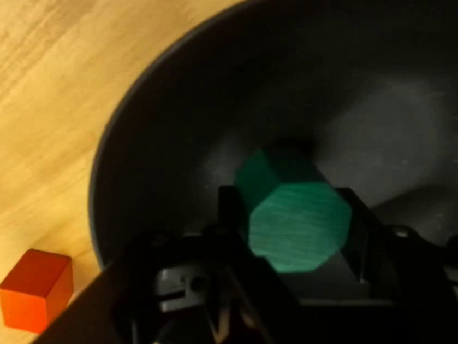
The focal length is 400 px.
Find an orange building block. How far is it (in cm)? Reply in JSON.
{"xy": [35, 292], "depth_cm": 21.9}
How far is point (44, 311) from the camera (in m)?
0.221
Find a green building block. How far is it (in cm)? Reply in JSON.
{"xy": [299, 226], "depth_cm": 13.9}
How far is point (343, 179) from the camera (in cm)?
18.9
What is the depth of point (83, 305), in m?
0.092
